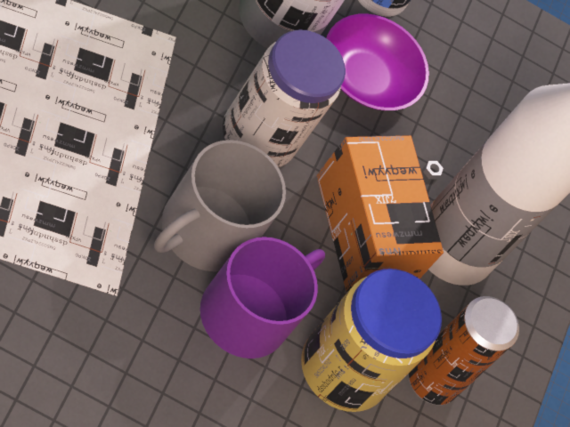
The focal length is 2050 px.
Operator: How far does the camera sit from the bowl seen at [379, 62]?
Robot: Approximately 2.07 m.
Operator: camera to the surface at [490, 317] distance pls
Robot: Approximately 1.81 m.
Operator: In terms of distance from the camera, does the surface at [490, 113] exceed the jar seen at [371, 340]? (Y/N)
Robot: Y.
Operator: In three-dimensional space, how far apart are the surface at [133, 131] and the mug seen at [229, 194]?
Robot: Approximately 0.11 m.
